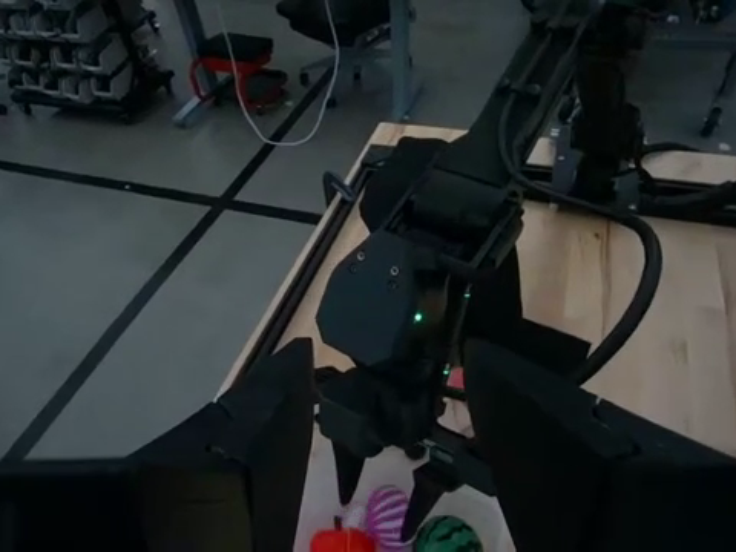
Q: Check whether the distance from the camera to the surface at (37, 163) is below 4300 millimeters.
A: yep
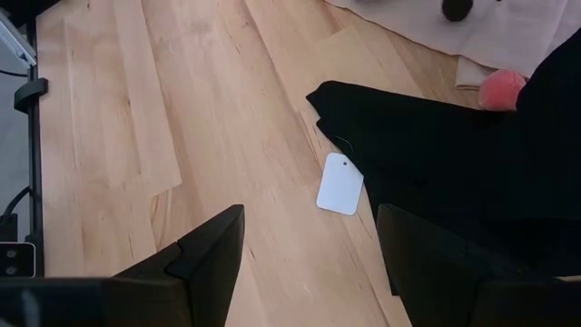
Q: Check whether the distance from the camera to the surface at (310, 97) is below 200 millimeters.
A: nope
